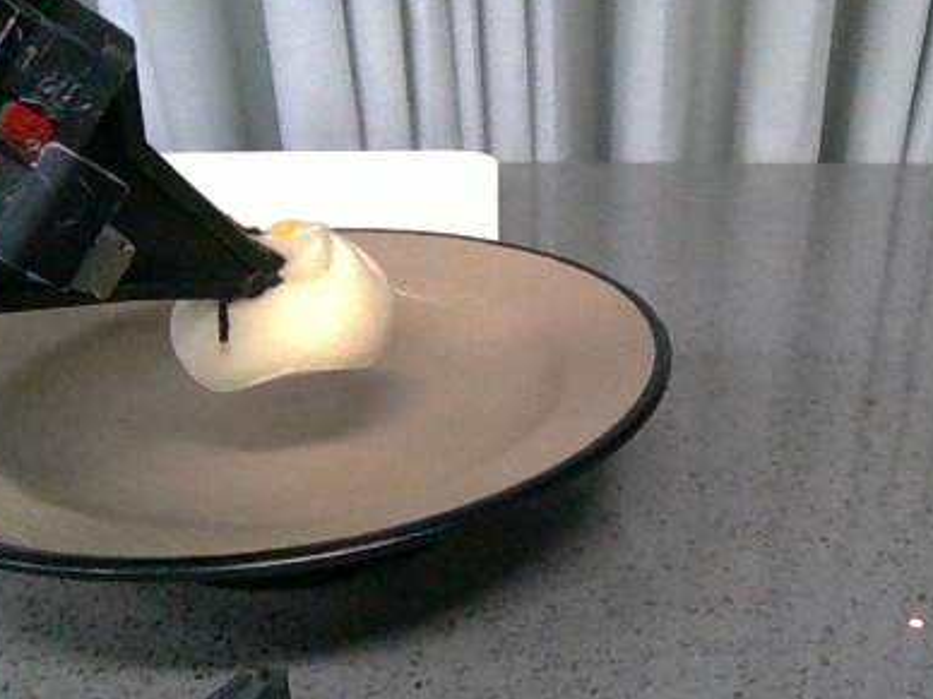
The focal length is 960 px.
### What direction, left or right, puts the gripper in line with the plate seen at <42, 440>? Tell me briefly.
Left, judging by the image.

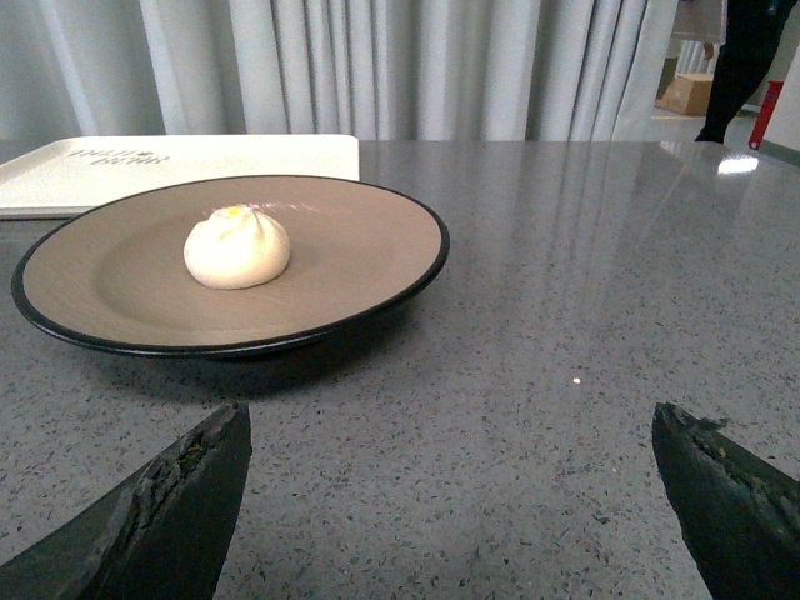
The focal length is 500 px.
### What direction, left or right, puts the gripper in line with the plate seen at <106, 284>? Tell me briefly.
Left, judging by the image.

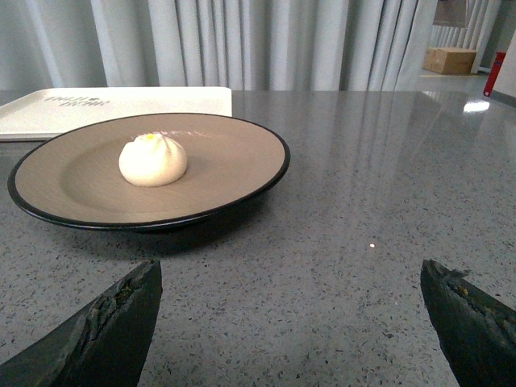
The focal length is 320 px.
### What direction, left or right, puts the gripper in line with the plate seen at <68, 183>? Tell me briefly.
Left, judging by the image.

